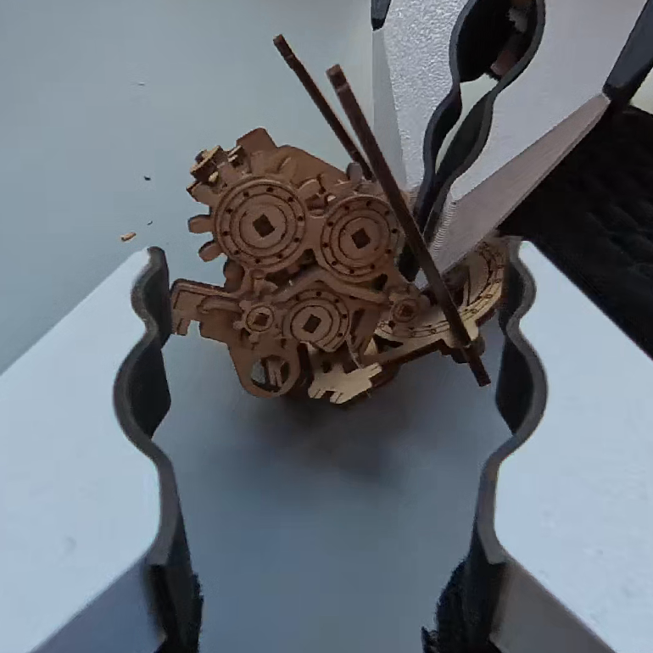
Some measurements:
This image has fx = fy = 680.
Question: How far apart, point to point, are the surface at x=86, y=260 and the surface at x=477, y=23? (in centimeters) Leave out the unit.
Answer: 13.1

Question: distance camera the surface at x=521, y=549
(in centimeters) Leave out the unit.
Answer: 7.2

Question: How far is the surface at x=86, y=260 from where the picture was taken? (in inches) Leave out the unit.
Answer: 8.2

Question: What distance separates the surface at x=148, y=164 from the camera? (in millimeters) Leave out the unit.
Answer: 236

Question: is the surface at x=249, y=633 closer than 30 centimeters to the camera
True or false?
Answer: true

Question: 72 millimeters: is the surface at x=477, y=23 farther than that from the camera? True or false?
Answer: true

